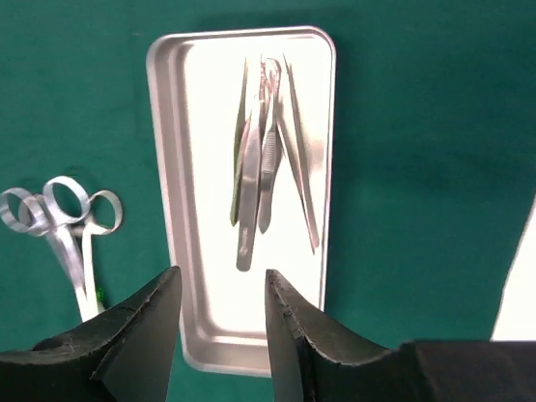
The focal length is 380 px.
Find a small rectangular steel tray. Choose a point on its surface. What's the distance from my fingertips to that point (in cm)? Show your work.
Where the fingertips would meet: pixel (221, 277), depth ≈ 14.9 cm
Small rectangular steel tray: pixel (193, 68), depth ≈ 20.8 cm
Forward = object depth - fingertip depth = 20.8 - 14.9 = 5.9 cm
Right of the fingertips ≈ -1.7 cm
Down from the fingertips ≈ -10.7 cm
Straight-line distance = √(forward² + right² + down²) = √(5.9² + (-1.7)² + (-10.7)²) = 12.3 cm
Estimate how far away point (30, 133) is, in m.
0.243
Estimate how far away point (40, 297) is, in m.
0.298
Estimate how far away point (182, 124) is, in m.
0.222
